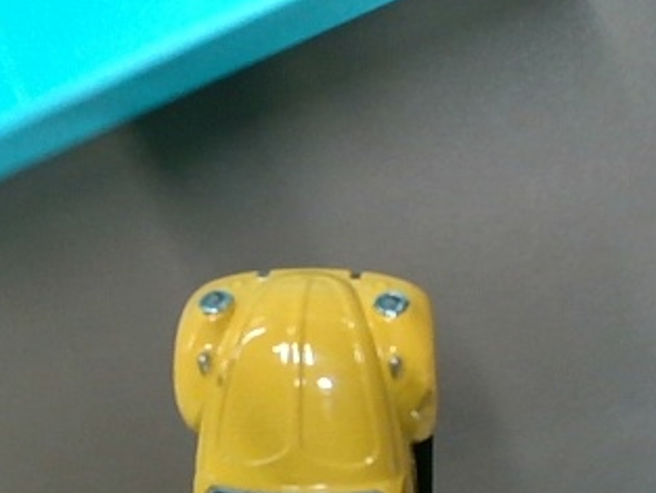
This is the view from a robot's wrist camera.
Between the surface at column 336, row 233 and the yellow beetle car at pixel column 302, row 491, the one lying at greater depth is the surface at column 336, row 233.
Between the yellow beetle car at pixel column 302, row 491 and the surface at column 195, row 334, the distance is three centimetres.
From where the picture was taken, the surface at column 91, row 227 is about thirty-one centimetres away.
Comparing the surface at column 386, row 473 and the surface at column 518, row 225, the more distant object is the surface at column 518, row 225.
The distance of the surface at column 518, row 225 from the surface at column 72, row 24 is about eighteen centimetres.
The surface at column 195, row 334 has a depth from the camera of fifteen centimetres.
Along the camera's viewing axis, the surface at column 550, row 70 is twenty-seven centimetres out.
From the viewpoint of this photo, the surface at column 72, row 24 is thirty centimetres away.
